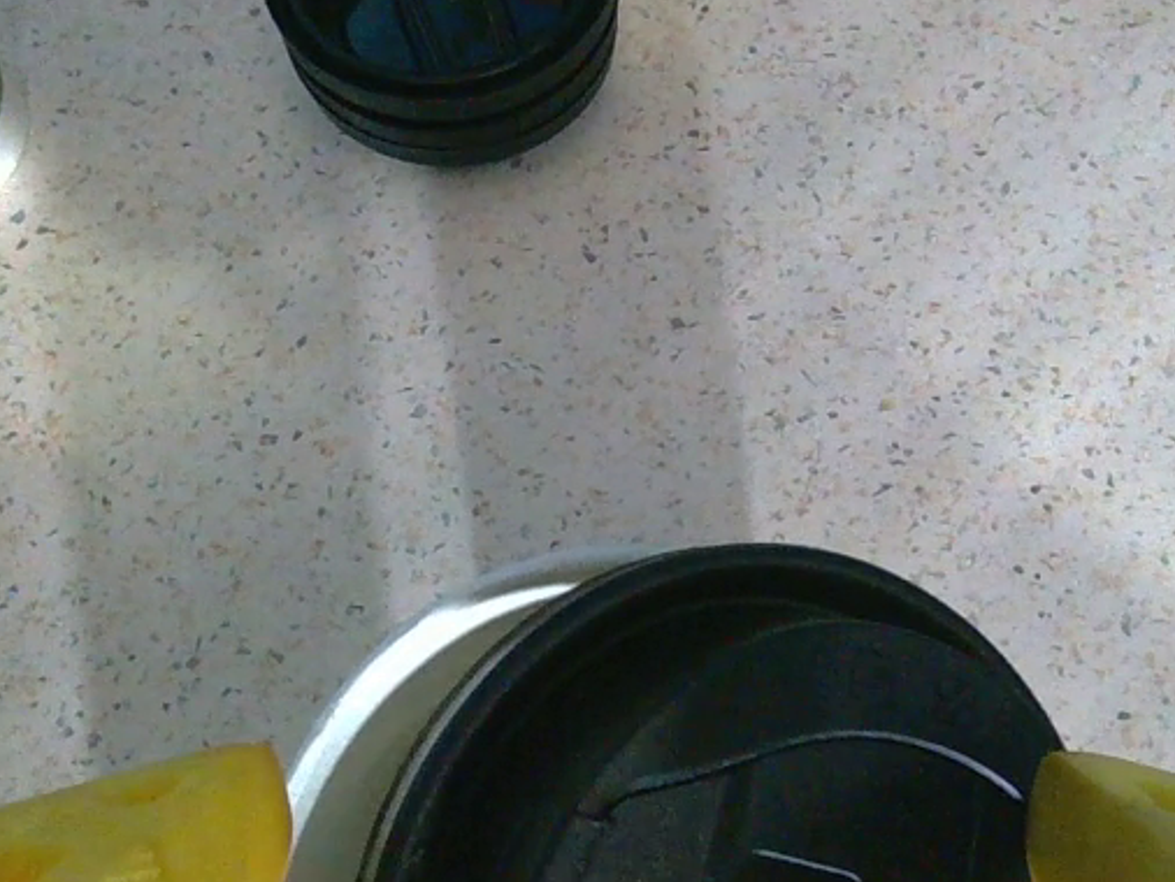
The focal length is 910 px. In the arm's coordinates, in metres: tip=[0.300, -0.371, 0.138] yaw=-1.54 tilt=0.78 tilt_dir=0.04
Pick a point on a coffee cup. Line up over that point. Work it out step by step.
Coffee cup: at (711, 804)
Going straight down, the gripper lands at: (653, 799)
Gap right in the image ≈ 0.006 m
Gap up in the image ≈ 0.000 m
Image right, in the arm's axes = (cos(yaw), sin(yaw)) = (cos(-1.54), sin(-1.54)) = (0.031, -1.000)
Image up, in the arm's axes = (-sin(yaw), cos(yaw)) = (1.000, 0.031)
Move = gap right * image right + gap up * image up = 0.006 * (0.031, -1.000) + 0.000 * (1.000, 0.031) = (0.000, -0.006) m
Goal = tip + move = (0.300, -0.371) + (0.000, -0.006) = (0.300, -0.377) m
Distance to move = sqrt(0.000^2 + (-0.006)^2) = 0.006 m
Lined up already (within 0.02 m)? 0.006 < 0.02, so yes
